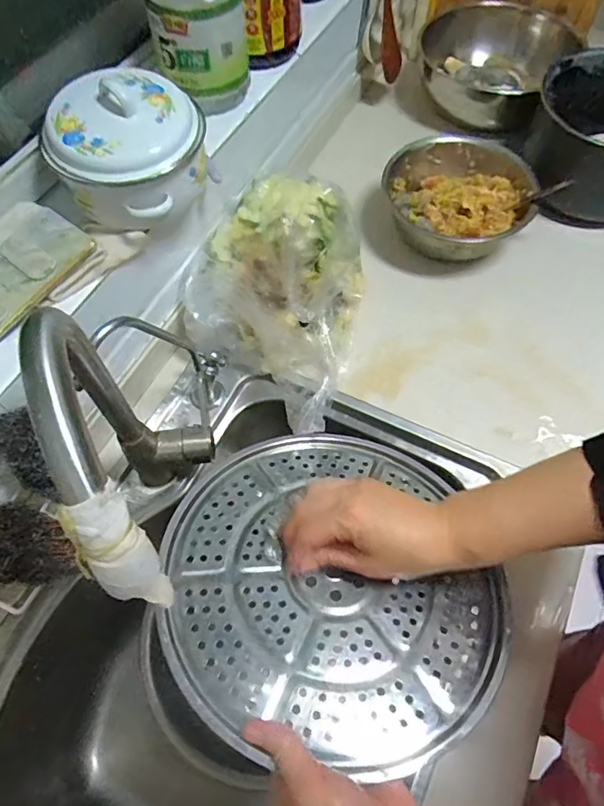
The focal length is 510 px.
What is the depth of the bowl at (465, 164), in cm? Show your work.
Opposite edges: (381, 186), (539, 186)
Physical size ≈ 23.6 cm
Size in the image = 539 − 381 = 158 px
Depth = focal length × physical size / size in the image = 510 × 23.6 / 158 = 76.2 cm
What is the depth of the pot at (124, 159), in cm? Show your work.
Opposite edges: (40, 149), (204, 149)
Physical size ≈ 17.1 cm
Size in the image = 204 − 40 = 164 px
Depth = focal length × physical size / size in the image = 510 × 17.1 / 164 = 53.2 cm
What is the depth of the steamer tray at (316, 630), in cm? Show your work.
Opposite edges: (157, 616), (509, 616)
Physical size ≈ 30.3 cm
Size in the image = 509 − 157 = 352 px
Depth = focal length × physical size / size in the image = 510 × 30.3 / 352 = 43.9 cm
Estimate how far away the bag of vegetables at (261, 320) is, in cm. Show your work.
Opposite edges: (290, 176), (292, 432)
Physical size ≈ 33.9 cm
Size in the image = √((292 − 290)² + (432 − 176)²) = 256 px
Depth = focal length × physical size / size in the image = 510 × 33.9 / 256 = 67.5 cm
